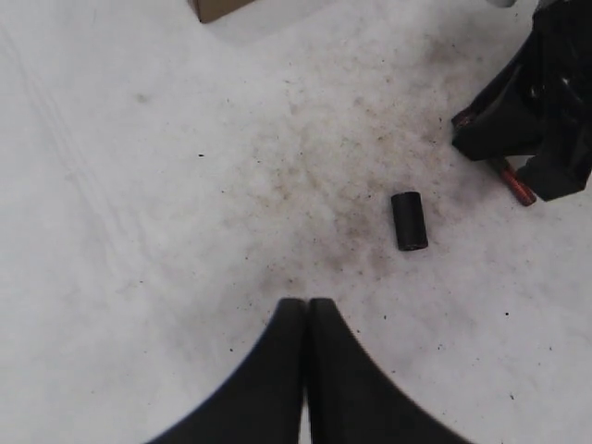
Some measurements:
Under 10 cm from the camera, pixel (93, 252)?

no

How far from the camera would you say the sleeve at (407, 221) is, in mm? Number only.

275

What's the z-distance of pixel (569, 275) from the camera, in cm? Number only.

28.8

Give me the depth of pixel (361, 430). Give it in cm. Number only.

6.2

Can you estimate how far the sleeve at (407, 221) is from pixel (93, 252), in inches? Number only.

7.3

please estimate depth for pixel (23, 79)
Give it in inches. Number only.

11.5

